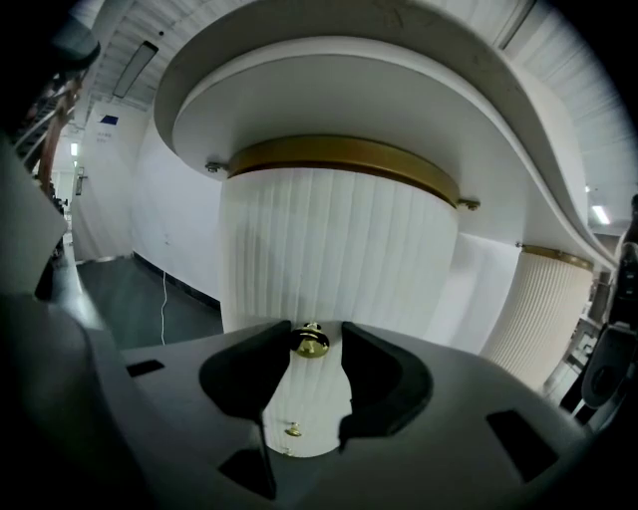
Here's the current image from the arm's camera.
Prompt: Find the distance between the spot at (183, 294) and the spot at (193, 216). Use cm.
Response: approx 63.9cm

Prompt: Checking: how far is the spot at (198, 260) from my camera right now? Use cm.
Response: About 90.8cm.

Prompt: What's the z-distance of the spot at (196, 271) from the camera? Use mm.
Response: Around 933mm.

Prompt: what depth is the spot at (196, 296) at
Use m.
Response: The depth is 0.961m.

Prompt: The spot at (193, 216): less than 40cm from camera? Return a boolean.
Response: False

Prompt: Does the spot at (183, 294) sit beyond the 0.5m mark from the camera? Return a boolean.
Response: True

